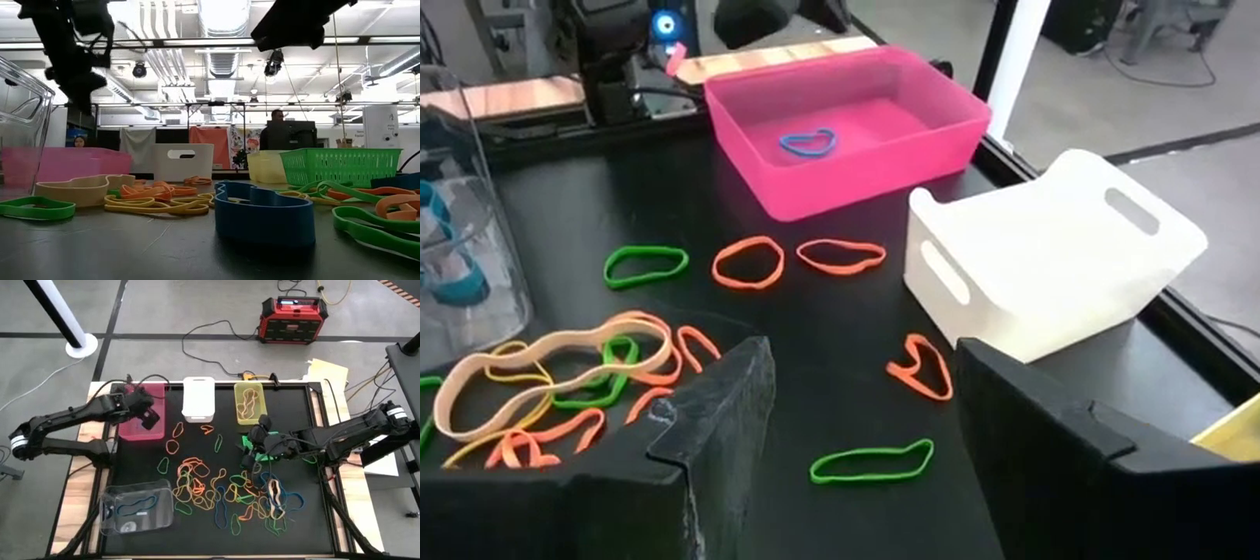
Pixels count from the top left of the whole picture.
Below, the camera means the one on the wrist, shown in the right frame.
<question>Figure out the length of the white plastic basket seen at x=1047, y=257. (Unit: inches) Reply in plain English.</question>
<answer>Looks like 8.6in.</answer>
